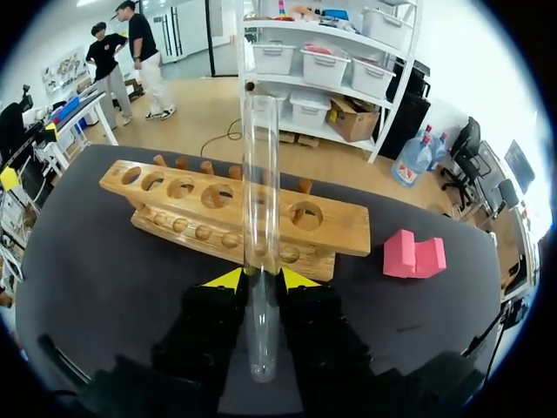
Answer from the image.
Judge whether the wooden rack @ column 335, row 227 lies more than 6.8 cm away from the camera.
yep
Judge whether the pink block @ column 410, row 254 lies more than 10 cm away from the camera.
yep
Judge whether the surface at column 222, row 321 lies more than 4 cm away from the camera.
yep
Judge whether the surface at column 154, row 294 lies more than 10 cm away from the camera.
yep
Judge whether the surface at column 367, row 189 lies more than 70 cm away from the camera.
yep
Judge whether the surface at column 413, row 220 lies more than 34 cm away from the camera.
nope
